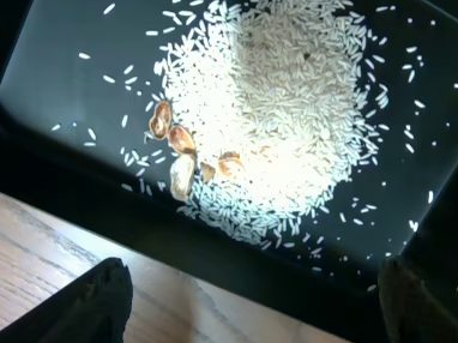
The gap between the jaw tips and the flat black tray @ x=23, y=56 is about 17.6 cm.
